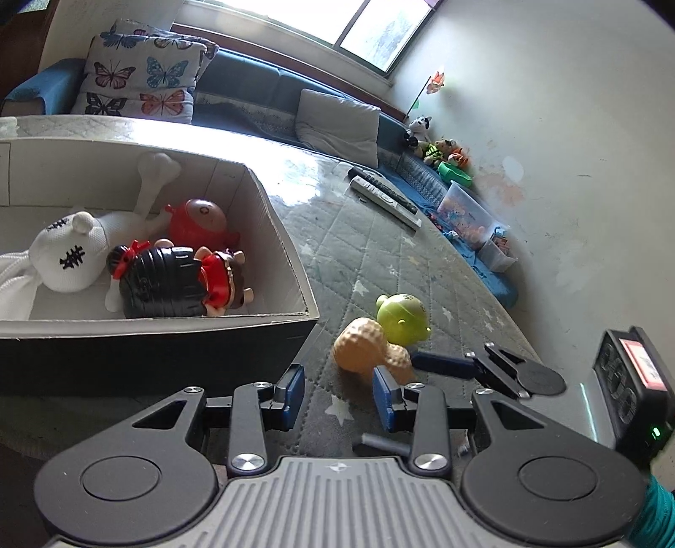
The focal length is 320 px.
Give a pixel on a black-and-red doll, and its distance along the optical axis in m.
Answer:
(177, 280), 0.165 m

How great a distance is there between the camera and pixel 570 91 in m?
1.38

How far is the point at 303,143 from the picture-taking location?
1.74m

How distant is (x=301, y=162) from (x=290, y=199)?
7.16 inches

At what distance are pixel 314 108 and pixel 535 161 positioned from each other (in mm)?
1542

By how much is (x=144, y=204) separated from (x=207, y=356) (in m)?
0.16

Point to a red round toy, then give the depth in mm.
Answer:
[203,217], 221 mm

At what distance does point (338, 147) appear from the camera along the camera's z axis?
6.173 feet

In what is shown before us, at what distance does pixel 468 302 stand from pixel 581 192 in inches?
70.77

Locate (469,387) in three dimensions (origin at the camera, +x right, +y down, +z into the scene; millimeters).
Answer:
(152, 107, 332)

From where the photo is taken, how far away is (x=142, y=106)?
1.02 m

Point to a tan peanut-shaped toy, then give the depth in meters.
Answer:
(371, 348), 0.236 meters

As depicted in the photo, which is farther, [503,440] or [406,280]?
[406,280]

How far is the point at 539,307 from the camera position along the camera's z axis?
5.791ft

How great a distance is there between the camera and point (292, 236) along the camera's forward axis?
36.1cm

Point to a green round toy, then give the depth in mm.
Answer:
(403,318), 283 mm

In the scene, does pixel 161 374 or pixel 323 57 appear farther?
pixel 323 57

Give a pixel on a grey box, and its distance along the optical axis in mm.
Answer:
(270, 219), 230 mm

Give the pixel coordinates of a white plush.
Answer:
[68,257]

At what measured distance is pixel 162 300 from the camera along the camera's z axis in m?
0.16

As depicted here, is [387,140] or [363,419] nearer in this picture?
[363,419]

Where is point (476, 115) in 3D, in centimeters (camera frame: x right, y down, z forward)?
(108.4, -141.8, 199.8)

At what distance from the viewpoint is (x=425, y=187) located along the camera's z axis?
2154 millimetres
